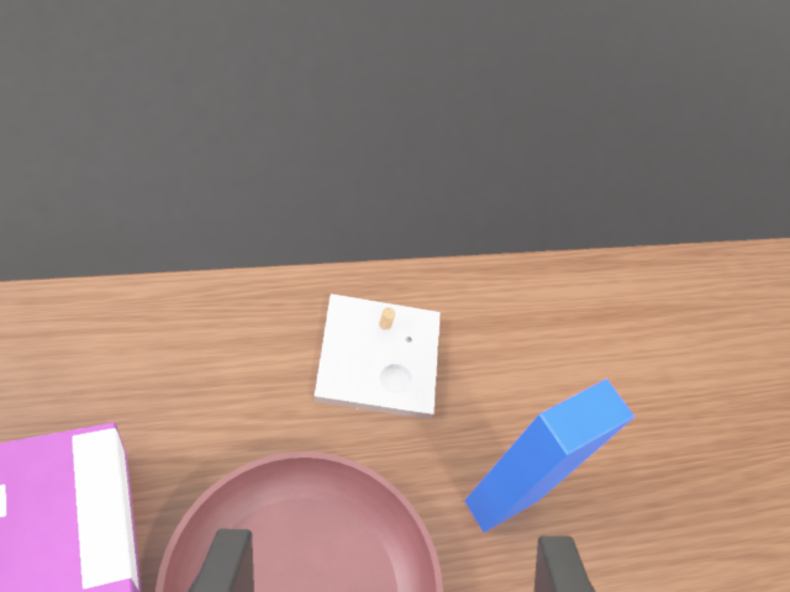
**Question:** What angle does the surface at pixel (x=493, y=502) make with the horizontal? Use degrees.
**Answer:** 90

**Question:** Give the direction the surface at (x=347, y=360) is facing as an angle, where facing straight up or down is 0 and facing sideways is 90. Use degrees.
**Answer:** 0

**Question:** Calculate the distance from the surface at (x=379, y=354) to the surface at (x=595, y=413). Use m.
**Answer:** 0.154

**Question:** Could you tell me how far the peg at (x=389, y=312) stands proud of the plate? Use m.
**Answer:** 0.013

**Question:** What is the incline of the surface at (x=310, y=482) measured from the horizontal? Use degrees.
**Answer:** 46

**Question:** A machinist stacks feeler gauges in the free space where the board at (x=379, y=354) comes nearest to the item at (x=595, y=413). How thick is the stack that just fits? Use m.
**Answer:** 0.048

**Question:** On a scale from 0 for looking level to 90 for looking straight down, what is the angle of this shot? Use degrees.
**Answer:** 56

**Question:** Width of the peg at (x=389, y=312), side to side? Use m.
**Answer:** 0.008

